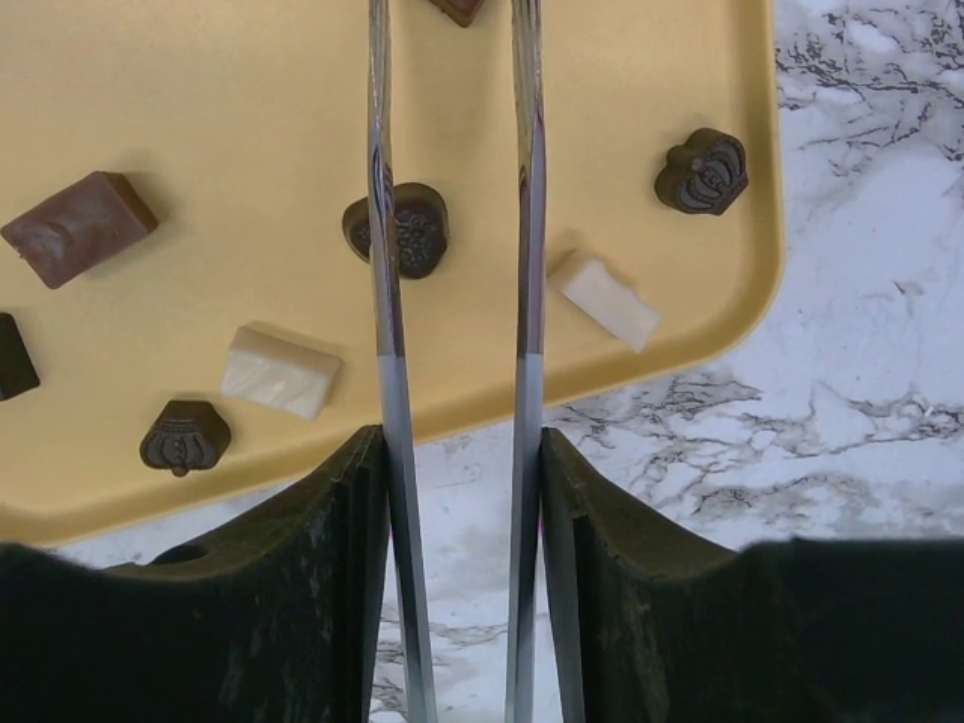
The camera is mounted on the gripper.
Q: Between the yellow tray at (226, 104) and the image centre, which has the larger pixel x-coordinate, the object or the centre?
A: the centre
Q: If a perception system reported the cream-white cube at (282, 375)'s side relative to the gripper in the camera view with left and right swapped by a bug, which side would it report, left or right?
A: right
